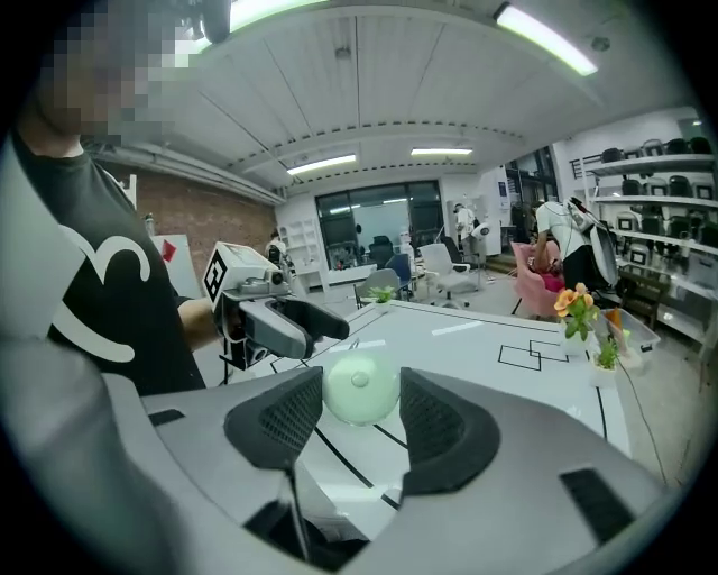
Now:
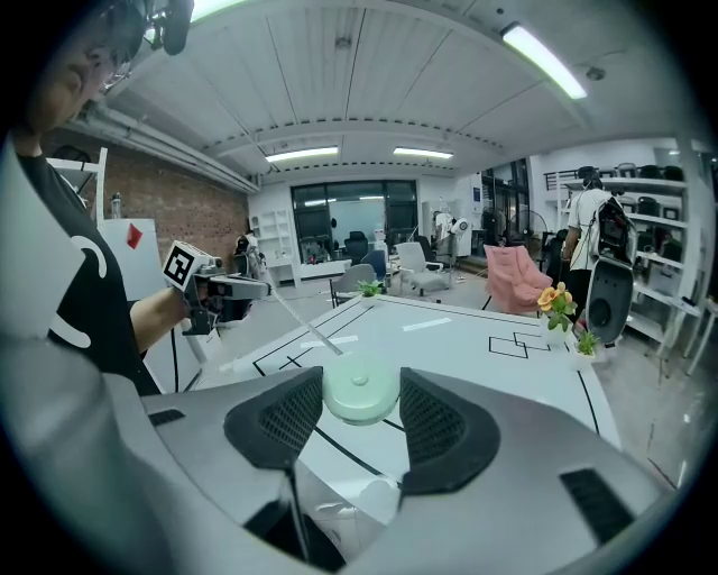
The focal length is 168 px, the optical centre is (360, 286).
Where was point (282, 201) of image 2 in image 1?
[307, 211]
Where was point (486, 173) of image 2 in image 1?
[510, 166]
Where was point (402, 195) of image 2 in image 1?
[425, 196]
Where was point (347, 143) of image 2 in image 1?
[364, 149]
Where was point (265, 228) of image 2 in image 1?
[293, 237]
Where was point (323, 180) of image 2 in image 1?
[346, 187]
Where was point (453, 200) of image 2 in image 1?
[478, 197]
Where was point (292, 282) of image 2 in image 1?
[320, 288]
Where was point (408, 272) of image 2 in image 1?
[433, 275]
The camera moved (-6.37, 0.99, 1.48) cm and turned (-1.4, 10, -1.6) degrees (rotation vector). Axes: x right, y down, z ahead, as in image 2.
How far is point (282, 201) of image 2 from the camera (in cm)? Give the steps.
Match in image 1: (307, 211)
Lens distortion: too large to triangulate
Depth ~ 404.7 cm
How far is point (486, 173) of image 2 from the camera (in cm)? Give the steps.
Match in image 1: (510, 166)
Lens distortion: too large to triangulate
Depth ~ 468.0 cm
